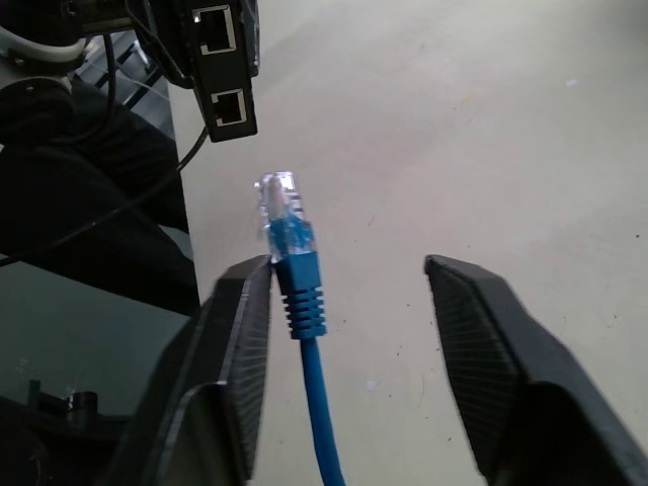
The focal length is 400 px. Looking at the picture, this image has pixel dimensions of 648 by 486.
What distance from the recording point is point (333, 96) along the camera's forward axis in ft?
1.163

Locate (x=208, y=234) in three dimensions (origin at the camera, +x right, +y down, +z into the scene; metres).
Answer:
(-0.090, -0.006, 0.324)

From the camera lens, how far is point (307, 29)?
425 millimetres

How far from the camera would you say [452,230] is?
234 millimetres

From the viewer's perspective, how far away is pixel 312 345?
4.25 inches

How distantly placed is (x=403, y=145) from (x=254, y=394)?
9.78 inches

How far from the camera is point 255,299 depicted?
0.263 ft

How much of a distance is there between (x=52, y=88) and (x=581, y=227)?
0.316m

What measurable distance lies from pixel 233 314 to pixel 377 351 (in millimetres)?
160

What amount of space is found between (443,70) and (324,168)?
0.119m

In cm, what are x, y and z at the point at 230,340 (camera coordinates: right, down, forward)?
(-1.5, 1.6, 6.6)

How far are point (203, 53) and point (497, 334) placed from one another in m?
0.121

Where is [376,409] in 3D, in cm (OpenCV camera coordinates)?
(2.9, 8.5, 20.2)

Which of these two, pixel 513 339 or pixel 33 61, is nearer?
pixel 513 339

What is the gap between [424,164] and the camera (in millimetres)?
270

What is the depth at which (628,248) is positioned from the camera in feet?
0.599

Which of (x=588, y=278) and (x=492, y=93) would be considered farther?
(x=492, y=93)

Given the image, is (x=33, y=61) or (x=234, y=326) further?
(x=33, y=61)

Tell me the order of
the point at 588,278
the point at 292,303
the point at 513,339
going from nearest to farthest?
1. the point at 513,339
2. the point at 292,303
3. the point at 588,278

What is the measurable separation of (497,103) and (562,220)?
103 millimetres

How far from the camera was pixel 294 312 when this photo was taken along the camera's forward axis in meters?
0.110

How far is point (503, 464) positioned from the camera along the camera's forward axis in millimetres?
68

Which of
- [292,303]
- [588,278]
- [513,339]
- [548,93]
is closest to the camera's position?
[513,339]
